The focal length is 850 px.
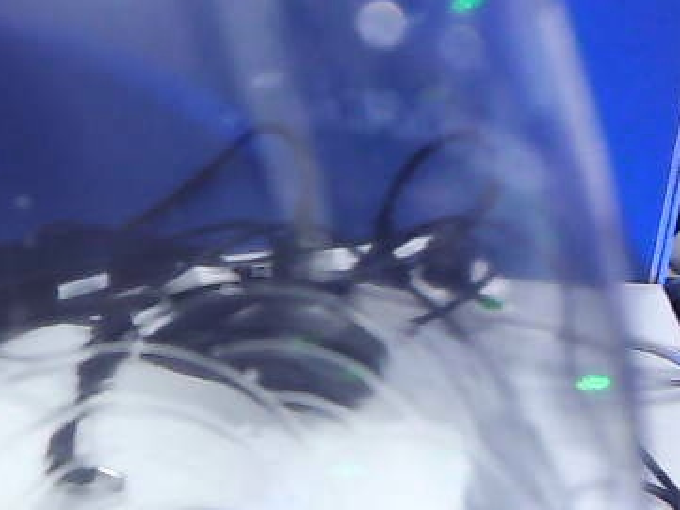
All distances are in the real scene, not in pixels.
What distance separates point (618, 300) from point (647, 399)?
0.079 meters

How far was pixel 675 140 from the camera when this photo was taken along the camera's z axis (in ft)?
1.545

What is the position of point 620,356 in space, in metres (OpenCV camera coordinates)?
(0.134, 0.049, 0.419)

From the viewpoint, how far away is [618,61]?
0.463 meters

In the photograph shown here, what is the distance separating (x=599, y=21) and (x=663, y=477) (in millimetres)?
235

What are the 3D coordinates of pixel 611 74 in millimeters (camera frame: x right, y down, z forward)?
(140, -93, 467)

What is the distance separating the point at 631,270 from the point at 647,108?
0.089 metres

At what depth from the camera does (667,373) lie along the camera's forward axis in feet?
1.371

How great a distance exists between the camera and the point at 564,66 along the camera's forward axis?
47.5 centimetres

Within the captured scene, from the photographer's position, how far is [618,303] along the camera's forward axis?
18.10 inches

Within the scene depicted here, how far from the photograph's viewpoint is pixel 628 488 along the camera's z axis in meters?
0.339

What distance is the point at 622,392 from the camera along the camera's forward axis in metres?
0.395

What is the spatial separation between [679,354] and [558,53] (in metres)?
0.170

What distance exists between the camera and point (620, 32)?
0.457 meters

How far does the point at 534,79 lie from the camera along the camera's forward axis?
18.95 inches

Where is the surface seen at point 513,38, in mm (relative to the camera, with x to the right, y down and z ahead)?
(92, -115, 478)

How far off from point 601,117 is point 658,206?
5.8 centimetres
